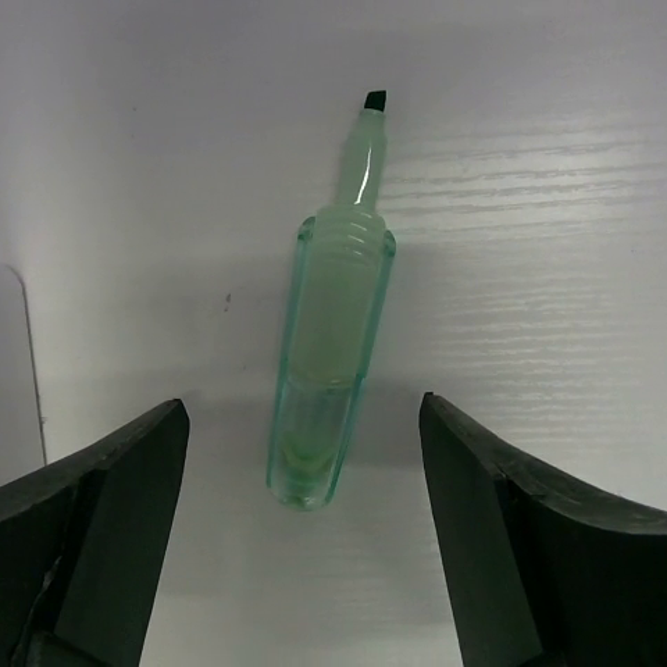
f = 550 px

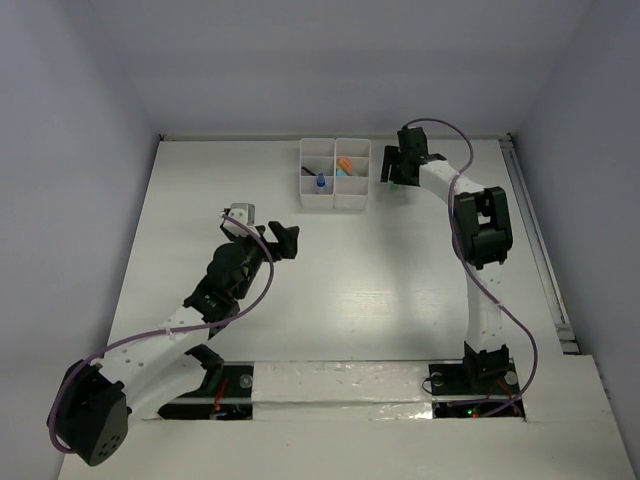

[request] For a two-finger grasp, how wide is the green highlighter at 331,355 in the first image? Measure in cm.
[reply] Close to 2.7 centimeters.
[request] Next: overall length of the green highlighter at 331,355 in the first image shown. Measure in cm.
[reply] Maybe 12.3 centimeters.
